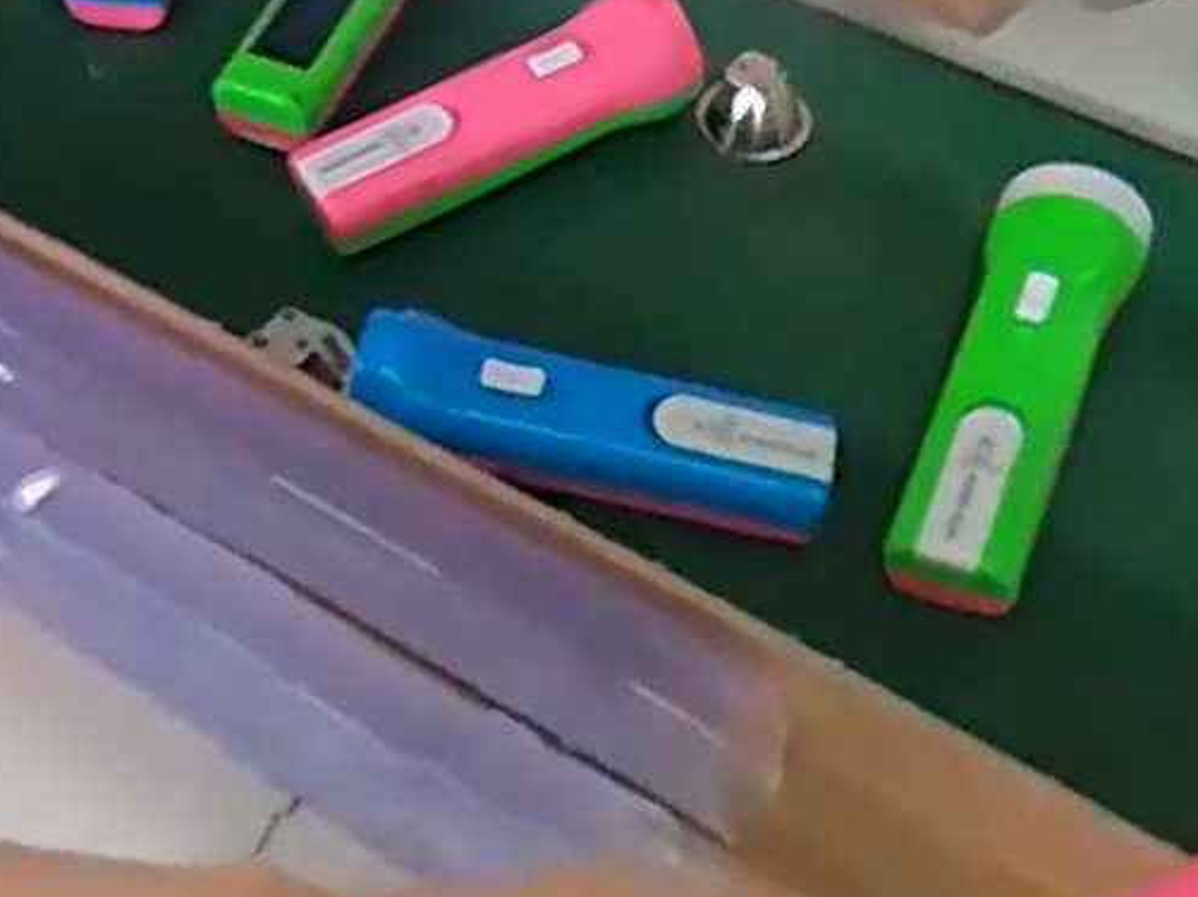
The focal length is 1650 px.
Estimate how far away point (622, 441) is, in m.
0.51
